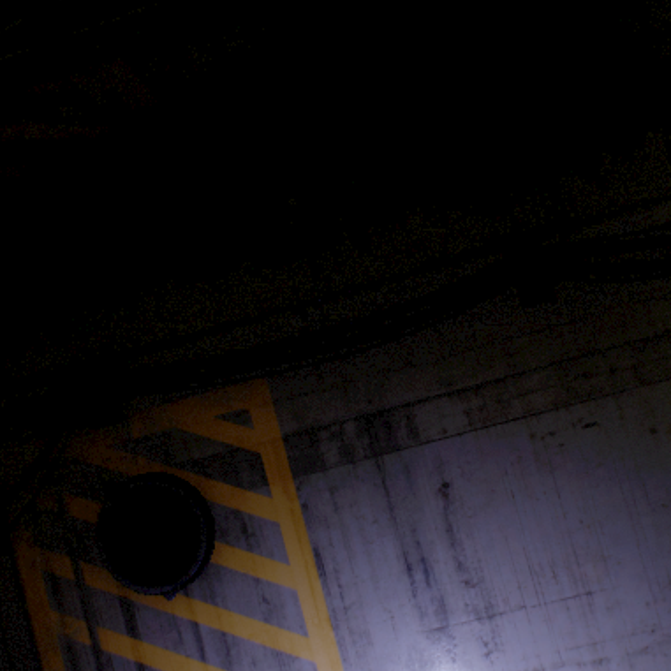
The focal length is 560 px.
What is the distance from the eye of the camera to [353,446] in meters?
3.73

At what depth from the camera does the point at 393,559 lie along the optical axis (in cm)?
360

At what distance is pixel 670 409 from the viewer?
3.50 m

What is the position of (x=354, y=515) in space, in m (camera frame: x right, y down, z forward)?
(0.13, 1.22, 3.67)

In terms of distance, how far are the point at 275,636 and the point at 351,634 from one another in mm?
516

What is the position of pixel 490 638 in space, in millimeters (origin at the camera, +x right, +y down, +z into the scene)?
(1013, 1985, 3456)

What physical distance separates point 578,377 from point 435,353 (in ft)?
3.05

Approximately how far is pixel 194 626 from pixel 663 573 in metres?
3.11

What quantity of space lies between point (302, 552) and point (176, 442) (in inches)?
45.0

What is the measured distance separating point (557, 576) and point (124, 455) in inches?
119

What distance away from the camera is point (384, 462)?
3.69m

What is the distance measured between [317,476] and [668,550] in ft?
7.53

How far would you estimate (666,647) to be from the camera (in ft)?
10.9

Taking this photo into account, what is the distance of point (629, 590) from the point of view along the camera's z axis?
3.39 metres

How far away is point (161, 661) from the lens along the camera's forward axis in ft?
12.2

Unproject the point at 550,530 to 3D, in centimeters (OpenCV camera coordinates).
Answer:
(140, 128, 350)

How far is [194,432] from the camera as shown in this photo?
3877 mm

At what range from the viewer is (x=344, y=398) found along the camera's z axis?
377 cm
